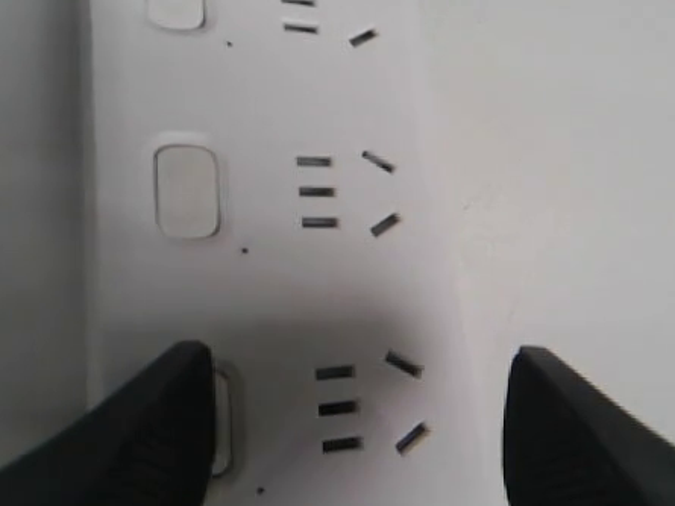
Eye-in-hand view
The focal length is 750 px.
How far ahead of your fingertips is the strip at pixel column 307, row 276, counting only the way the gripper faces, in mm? Around 33 mm to go.
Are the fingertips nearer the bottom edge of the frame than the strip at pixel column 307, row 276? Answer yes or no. Yes.
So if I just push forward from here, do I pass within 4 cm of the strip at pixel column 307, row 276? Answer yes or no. yes
